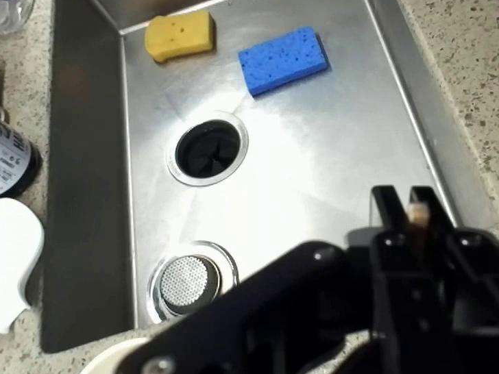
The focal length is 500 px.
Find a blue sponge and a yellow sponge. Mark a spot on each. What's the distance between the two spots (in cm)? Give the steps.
Blue sponge: pixel (287, 58), depth ≈ 68.3 cm
Yellow sponge: pixel (177, 32), depth ≈ 73.9 cm
Offset in the image plane ≈ 17.2 cm
Depth offset = 73.9 − 68.3 = 5.6 cm
Distance = √(offset in the image plane² + depth offset²) = √(17.2² + 5.6²) = 18.1 cm
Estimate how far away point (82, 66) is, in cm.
63.6
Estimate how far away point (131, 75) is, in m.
0.744
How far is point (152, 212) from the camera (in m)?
0.634
